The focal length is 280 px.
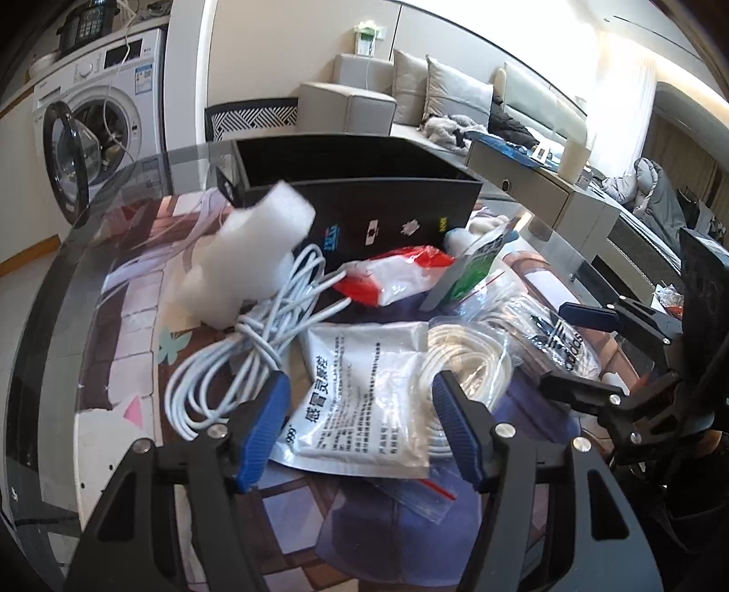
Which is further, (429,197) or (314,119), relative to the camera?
(314,119)

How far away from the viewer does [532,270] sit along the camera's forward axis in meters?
0.257

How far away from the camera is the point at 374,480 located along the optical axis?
0.107 meters

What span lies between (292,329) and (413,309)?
0.085 metres

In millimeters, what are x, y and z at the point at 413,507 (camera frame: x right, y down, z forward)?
(23, 92, 100)

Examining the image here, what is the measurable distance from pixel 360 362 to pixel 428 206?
0.121 meters

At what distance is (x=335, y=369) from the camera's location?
13.1cm

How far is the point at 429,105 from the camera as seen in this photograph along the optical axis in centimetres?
113.8

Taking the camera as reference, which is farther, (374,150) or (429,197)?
(374,150)

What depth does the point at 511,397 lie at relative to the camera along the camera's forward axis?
0.484 feet

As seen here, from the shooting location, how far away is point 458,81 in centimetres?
105.1

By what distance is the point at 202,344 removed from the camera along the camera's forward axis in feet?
0.460

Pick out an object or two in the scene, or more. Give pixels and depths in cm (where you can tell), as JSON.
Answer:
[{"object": "white cable", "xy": [255, 337]}, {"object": "silver medicine sachet", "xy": [359, 401], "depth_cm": 11.7}, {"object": "red-and-white pack", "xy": [391, 273], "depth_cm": 14.8}]

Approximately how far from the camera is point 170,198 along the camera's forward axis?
0.250m

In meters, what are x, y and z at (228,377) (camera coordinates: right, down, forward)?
(-0.070, 0.039, 0.130)

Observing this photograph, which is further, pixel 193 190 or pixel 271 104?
pixel 271 104

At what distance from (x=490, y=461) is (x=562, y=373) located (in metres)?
0.104

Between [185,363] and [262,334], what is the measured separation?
50 mm
